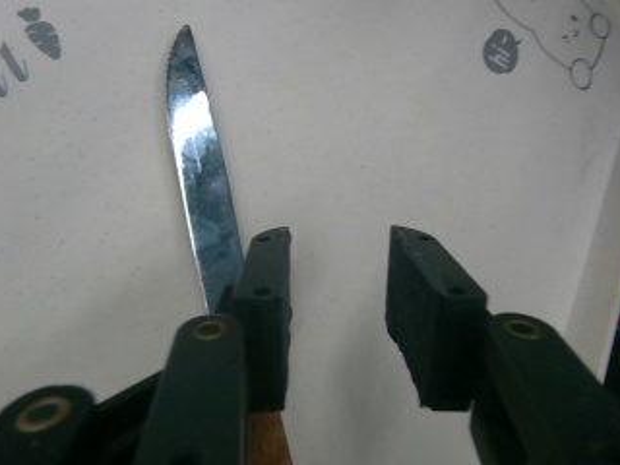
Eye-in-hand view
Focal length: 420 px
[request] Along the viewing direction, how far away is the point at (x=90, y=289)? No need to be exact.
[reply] 14 cm
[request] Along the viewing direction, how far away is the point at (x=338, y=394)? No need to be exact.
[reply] 16 cm
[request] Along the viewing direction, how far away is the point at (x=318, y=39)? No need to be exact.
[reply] 19 cm
